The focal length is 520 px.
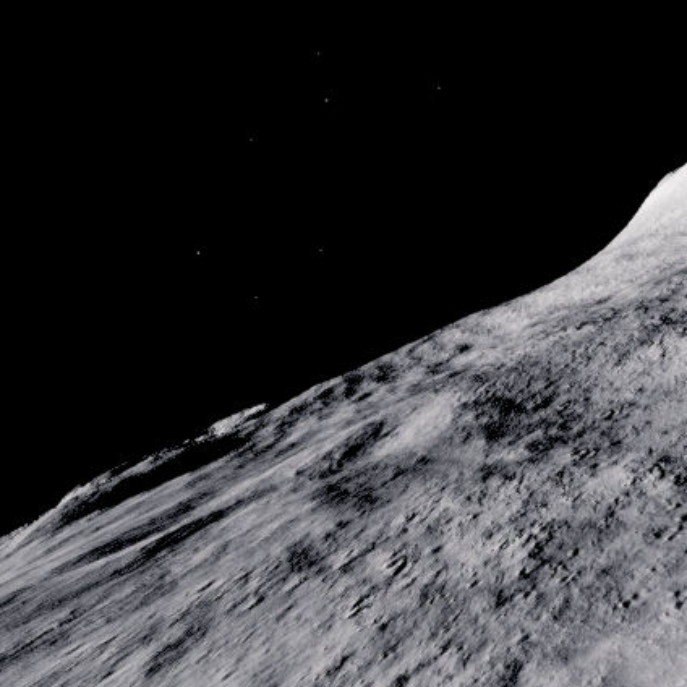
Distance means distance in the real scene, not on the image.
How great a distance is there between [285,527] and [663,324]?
41.7 m

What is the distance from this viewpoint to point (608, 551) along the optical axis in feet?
49.7

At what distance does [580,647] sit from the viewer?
10821 mm

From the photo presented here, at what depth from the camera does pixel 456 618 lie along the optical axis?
1487cm

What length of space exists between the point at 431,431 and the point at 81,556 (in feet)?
198

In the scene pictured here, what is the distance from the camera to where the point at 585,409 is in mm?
38449

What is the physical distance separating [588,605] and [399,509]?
62.2ft

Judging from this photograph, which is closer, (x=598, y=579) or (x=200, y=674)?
(x=598, y=579)

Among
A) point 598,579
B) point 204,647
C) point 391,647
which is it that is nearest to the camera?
point 598,579

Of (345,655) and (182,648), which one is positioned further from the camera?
(182,648)

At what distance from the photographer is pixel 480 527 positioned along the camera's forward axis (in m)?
22.3

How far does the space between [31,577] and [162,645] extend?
67.3 m

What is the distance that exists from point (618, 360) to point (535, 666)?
44.0 m

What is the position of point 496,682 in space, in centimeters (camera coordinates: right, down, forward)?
(280, 627, 1075)

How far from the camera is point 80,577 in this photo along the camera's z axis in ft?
173

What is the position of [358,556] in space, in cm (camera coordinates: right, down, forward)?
(58, 968, 2537)

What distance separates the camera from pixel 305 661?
640 inches

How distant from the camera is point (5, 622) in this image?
4546 centimetres

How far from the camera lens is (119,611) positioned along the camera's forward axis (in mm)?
34951

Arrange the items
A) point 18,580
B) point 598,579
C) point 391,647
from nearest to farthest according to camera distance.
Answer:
point 598,579 → point 391,647 → point 18,580

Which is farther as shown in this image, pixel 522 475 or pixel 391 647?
pixel 522 475

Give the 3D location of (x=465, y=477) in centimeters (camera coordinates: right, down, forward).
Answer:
(702, 765, 3212)

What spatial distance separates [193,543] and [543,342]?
5557 cm
